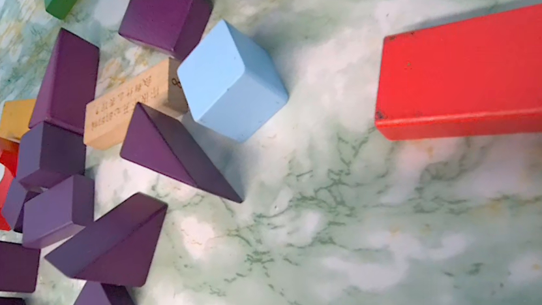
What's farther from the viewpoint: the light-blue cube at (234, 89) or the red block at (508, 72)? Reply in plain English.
Comparing the red block at (508, 72) and the light-blue cube at (234, 89), the more distant object is the light-blue cube.

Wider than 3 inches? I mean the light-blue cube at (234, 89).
nope

